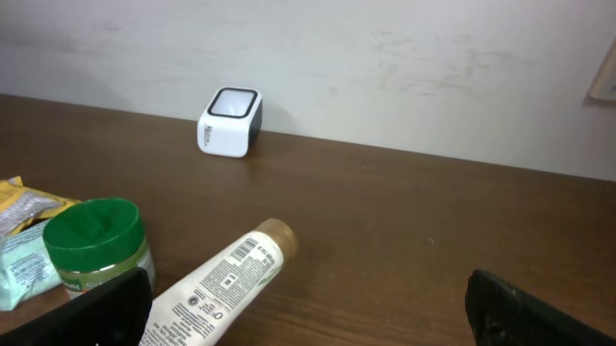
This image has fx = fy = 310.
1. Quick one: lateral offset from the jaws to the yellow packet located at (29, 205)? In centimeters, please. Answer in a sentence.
The sideways correction needed to align the end effector with the yellow packet located at (29, 205) is 31.7cm to the left.
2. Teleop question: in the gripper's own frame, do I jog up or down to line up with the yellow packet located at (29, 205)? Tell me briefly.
It's down in the gripper's frame.
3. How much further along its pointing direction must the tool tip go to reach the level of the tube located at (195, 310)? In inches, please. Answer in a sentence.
Looking down the gripper's axis, the fingertips are behind the tube located at (195, 310) by 3.9in.
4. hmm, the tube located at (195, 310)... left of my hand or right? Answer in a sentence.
The tube located at (195, 310) is positioned to the gripper's left.
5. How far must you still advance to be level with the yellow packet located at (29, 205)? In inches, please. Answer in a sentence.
Ignoring sideways offset, the yellow packet located at (29, 205) is ahead of the fingertips along the gripper's axis by 9.1in.
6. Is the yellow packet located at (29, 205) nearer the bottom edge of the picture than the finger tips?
No.
